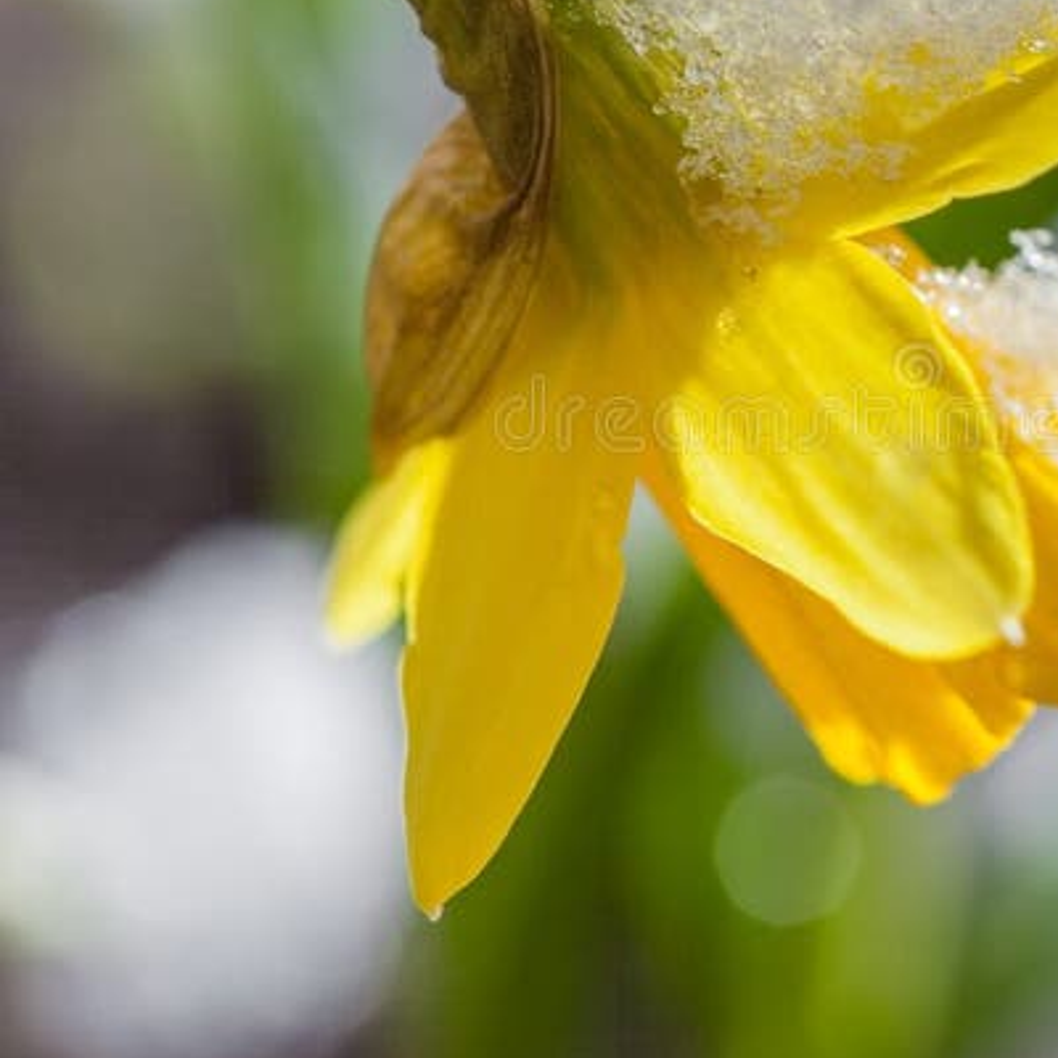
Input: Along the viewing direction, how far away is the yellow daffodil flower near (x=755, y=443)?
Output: 14.4 centimetres
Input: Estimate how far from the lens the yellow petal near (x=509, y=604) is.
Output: 14.5 centimetres
